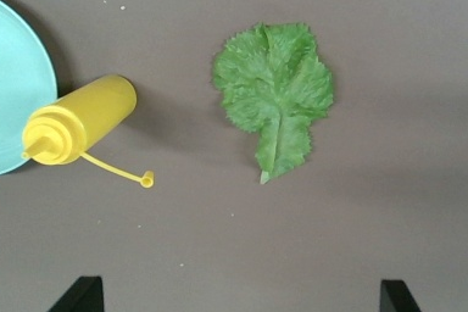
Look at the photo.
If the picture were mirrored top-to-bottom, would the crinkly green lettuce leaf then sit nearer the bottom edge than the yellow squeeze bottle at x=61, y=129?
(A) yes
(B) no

A

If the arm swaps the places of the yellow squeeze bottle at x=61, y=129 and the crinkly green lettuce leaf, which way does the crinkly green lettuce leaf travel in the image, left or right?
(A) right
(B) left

B

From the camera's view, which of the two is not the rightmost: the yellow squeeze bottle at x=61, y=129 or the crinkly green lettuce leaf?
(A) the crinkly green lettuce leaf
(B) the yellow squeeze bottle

B

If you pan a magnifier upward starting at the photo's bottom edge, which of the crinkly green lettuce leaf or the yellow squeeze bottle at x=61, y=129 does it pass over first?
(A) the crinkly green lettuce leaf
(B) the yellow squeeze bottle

B

